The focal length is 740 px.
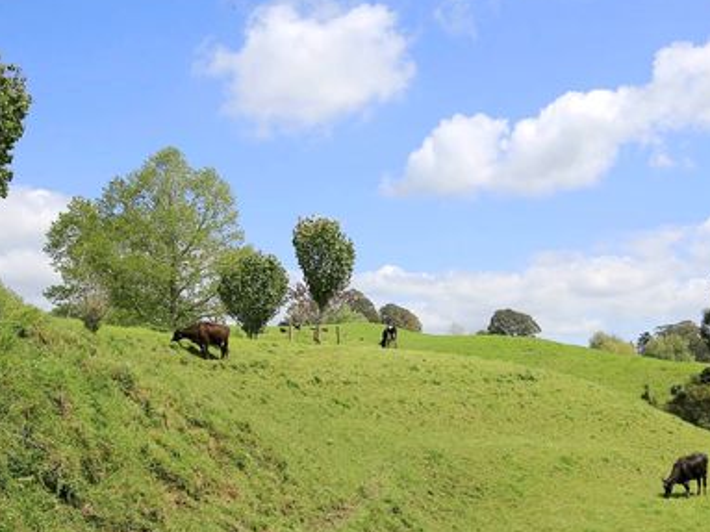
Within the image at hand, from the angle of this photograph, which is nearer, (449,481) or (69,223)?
(449,481)

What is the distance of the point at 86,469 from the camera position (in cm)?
1233

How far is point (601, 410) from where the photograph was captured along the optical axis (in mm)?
44037

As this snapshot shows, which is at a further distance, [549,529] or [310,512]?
[549,529]

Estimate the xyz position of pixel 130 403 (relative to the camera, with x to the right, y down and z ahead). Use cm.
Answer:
(-482, 295, 1584)

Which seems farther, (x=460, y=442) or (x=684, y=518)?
(x=460, y=442)

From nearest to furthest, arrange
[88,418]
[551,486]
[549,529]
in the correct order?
[88,418] < [549,529] < [551,486]

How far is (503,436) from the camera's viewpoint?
35.7 meters

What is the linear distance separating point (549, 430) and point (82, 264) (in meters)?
43.5

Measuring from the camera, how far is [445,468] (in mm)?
26738

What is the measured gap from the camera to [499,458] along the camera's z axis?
98.6ft

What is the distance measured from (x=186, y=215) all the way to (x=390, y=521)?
5186 centimetres

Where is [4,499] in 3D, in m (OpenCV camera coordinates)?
(-4.86, 3.24, 10.18)

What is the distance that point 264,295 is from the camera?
2339 inches

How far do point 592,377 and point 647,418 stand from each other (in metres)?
33.1

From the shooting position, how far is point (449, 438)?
108 ft

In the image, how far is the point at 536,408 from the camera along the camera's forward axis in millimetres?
41570

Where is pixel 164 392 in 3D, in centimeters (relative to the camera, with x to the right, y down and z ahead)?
(-457, 303, 1767)

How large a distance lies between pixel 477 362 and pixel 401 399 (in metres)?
13.3

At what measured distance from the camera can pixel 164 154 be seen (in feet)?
223

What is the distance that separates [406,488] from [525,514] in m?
4.49

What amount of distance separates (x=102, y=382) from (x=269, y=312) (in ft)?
148

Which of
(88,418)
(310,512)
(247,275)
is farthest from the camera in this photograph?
(247,275)
